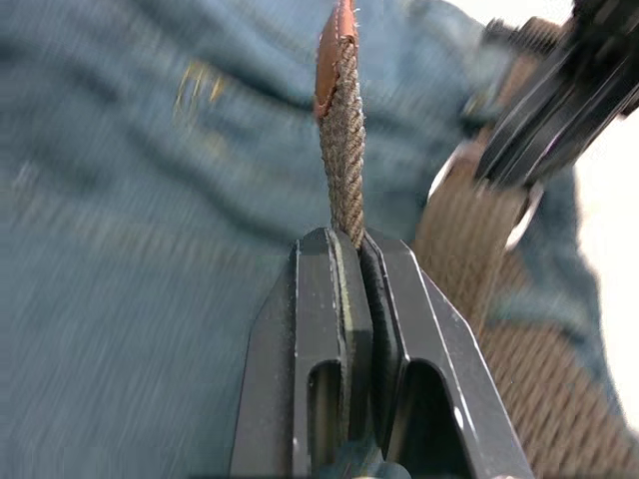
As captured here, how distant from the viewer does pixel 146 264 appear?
0.140 meters

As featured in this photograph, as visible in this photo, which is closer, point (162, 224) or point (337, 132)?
point (337, 132)

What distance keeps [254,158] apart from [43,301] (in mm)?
96

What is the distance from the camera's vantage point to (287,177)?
6.90 inches

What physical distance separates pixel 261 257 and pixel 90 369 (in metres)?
0.067

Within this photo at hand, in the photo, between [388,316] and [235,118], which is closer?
[388,316]

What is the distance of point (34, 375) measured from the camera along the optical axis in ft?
0.378

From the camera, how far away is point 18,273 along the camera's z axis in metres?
0.127

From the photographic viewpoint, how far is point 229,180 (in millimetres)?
165

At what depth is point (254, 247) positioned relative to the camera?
0.507ft

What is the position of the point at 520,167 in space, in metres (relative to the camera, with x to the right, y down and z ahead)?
(0.078, -0.028, 0.151)

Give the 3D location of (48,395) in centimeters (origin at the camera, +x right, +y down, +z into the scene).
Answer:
(-7.9, 4.6, 11.3)

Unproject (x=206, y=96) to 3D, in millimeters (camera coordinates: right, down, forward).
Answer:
(-52, -65, 181)

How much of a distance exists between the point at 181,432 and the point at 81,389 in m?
0.032

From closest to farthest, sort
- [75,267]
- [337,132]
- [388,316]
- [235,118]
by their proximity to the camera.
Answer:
[388,316], [337,132], [75,267], [235,118]

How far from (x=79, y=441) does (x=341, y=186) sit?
0.103m

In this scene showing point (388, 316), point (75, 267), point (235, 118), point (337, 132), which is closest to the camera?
point (388, 316)

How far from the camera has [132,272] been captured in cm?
13.8

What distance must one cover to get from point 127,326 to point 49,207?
0.172ft

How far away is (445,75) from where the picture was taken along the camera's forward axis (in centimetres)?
26.4

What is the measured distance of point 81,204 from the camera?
0.142m

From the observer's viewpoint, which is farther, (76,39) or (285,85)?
(285,85)

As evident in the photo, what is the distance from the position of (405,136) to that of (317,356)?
184mm
